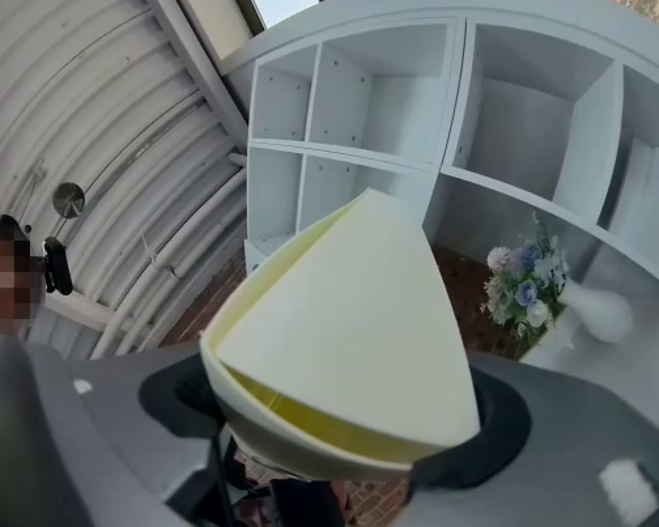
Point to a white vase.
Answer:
(599, 311)

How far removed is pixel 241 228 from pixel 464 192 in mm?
1440

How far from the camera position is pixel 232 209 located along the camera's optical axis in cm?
128.5

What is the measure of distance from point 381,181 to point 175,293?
155.4 cm

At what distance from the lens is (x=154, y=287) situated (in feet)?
3.672

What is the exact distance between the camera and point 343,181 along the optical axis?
0.595 meters

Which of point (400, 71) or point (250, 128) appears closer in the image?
point (400, 71)

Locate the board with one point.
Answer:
[351, 331]

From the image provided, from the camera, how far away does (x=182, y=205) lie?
1.315 meters

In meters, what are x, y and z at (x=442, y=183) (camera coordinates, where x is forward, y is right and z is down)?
(0.319, 0.212, -0.145)

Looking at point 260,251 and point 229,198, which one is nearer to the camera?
point 260,251

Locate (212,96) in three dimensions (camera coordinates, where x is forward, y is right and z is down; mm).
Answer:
(936, -799, -1115)

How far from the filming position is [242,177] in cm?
119.0

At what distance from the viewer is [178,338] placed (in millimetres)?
1243

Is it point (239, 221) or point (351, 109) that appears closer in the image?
point (351, 109)

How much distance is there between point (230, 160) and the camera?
1400mm

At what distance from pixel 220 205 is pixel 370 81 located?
119.2 centimetres

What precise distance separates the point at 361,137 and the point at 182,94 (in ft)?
4.596

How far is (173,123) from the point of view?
966 millimetres
